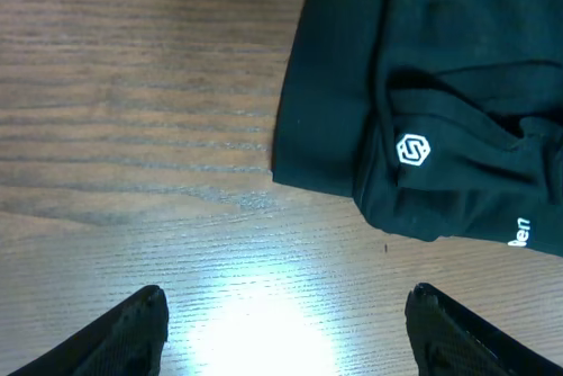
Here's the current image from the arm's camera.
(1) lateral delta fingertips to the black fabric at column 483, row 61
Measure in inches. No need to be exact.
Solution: 5 inches right.
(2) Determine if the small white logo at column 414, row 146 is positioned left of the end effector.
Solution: No.
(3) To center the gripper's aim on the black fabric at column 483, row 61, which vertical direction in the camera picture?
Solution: Up.
